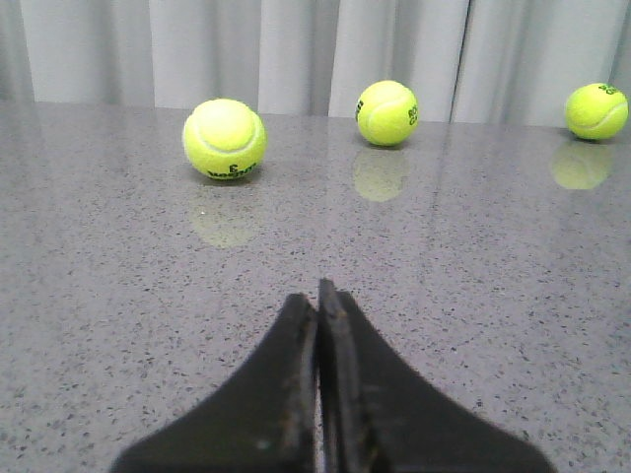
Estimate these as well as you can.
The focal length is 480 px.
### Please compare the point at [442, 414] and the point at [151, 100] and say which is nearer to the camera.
the point at [442, 414]

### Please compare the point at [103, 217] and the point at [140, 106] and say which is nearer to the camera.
the point at [103, 217]

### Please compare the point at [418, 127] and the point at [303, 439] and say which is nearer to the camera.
the point at [303, 439]

